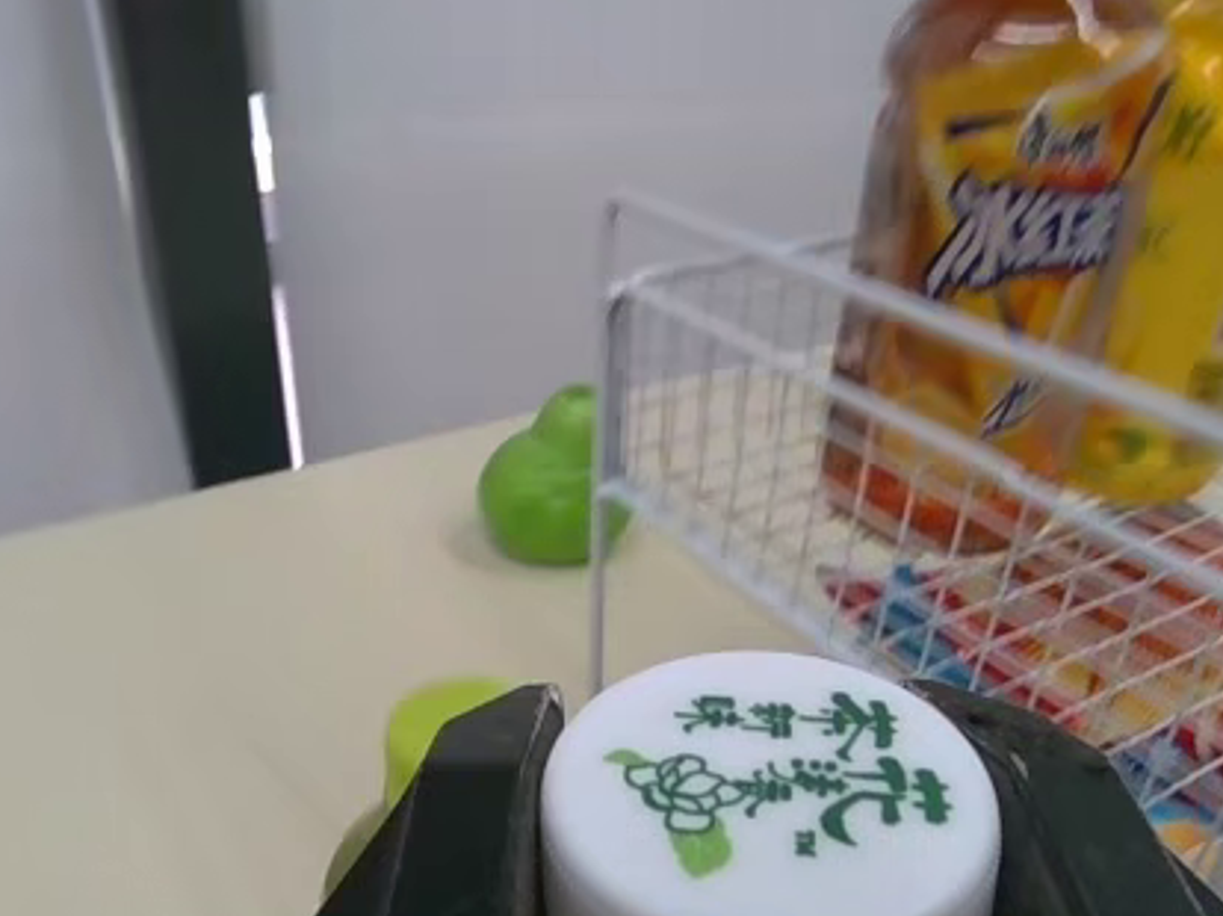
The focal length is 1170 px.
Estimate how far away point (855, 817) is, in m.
0.075
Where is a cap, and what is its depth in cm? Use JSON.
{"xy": [775, 825], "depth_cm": 7.4}
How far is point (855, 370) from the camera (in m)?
0.284
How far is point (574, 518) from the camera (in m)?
0.544
